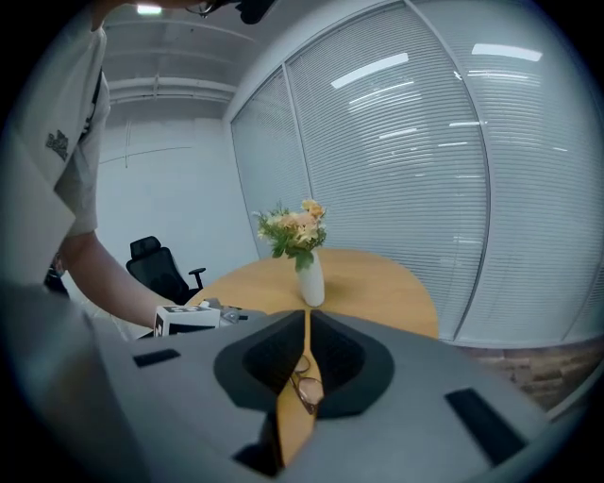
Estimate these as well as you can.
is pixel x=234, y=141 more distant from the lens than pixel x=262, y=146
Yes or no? Yes.
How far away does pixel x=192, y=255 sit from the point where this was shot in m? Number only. 1.45
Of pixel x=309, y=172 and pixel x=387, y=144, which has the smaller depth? pixel x=387, y=144
